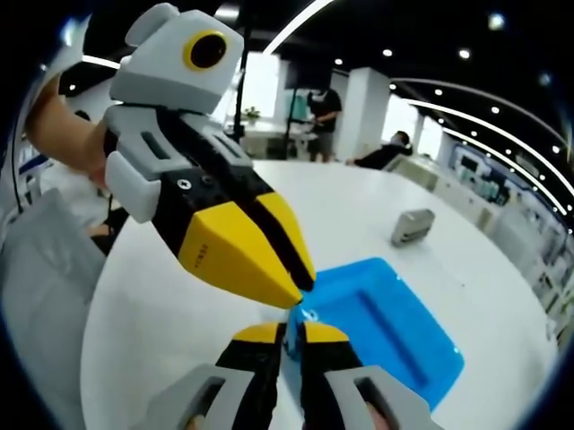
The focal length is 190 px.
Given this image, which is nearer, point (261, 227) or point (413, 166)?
point (261, 227)

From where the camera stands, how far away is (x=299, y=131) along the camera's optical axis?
2.008m

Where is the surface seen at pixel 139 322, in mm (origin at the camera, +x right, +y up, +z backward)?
(-161, -102, -138)

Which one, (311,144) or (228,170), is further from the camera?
(311,144)

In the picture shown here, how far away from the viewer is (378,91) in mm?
2772

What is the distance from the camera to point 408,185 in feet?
2.558

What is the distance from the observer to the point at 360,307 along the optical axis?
20.2cm

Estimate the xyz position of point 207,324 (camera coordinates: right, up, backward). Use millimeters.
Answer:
(-83, -99, -163)

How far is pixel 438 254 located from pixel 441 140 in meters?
6.121

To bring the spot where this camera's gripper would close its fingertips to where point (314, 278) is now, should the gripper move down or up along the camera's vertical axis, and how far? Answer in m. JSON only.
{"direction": "up", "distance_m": 0.039}

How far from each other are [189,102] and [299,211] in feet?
1.018

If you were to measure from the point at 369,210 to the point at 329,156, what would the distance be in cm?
217.1

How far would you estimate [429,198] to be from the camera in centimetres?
68.5

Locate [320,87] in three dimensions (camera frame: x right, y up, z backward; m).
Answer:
(0.274, 1.211, -1.289)

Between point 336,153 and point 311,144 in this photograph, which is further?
point 336,153

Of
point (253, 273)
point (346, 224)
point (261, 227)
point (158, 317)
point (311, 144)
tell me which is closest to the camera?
point (253, 273)

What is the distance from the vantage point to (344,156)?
3.595m

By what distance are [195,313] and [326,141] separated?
240.1 cm

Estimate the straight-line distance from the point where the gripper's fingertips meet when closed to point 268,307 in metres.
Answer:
0.078

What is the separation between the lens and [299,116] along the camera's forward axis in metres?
1.472

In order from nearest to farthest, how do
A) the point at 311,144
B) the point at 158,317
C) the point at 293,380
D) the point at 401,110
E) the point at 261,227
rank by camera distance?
the point at 261,227
the point at 293,380
the point at 158,317
the point at 311,144
the point at 401,110

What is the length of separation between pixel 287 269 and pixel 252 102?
4.037m

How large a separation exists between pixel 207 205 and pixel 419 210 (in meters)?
0.390

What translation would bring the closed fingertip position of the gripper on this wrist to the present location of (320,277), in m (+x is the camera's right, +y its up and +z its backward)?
(0.027, 0.014, -0.052)

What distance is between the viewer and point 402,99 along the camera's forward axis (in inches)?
134.04

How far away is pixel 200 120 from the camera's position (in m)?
0.104

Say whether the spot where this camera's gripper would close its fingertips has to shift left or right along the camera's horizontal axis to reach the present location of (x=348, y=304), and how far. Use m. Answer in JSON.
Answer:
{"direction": "right", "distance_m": 0.067}
